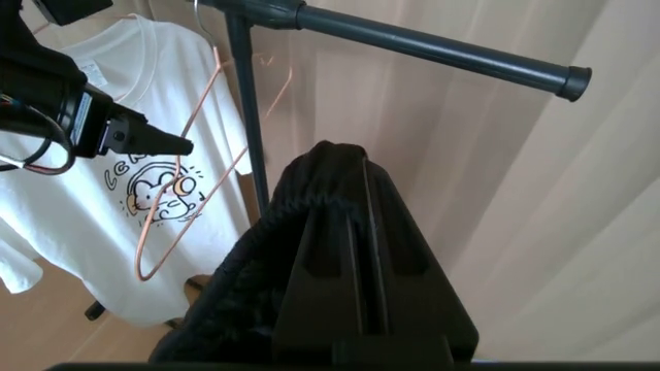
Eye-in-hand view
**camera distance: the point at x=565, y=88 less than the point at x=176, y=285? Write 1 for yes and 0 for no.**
1

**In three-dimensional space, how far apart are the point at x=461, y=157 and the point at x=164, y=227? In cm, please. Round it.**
About 67 centimetres.

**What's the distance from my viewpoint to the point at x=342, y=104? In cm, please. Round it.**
About 66 centimetres.

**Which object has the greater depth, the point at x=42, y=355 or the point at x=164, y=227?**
The point at x=42, y=355.

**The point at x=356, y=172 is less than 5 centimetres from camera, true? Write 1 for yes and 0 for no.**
0

